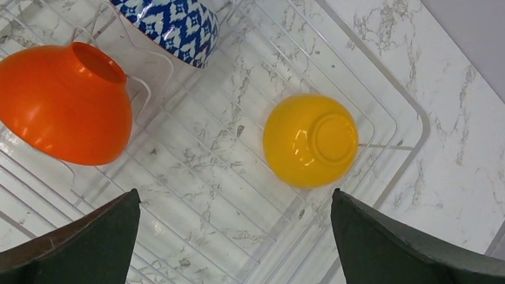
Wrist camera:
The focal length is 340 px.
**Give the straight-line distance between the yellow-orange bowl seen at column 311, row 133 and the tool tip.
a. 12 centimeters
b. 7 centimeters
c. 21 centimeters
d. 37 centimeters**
c. 21 centimeters

